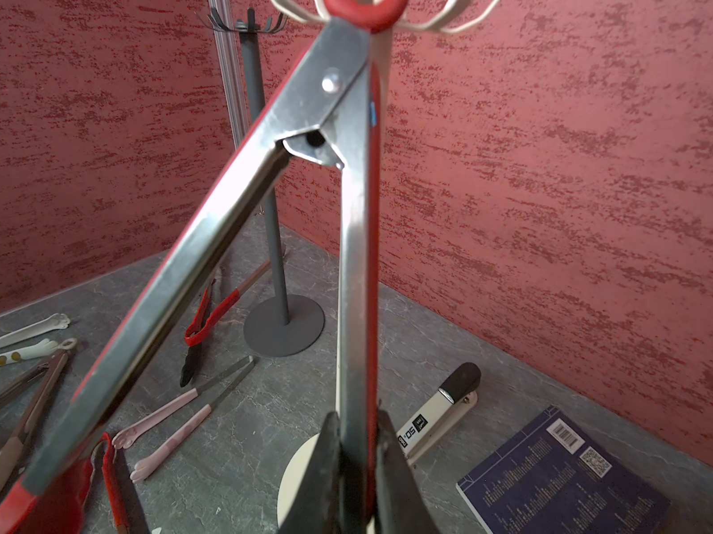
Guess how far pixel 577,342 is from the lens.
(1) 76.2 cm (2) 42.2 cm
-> (2)
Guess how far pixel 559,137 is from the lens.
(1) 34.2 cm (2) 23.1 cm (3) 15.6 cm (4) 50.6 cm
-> (1)
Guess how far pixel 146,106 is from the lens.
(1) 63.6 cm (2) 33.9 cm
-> (1)
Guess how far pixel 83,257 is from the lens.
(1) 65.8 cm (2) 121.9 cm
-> (1)
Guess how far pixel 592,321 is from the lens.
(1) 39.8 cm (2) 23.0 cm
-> (1)
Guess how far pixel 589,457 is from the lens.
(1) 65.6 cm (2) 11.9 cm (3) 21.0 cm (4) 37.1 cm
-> (4)
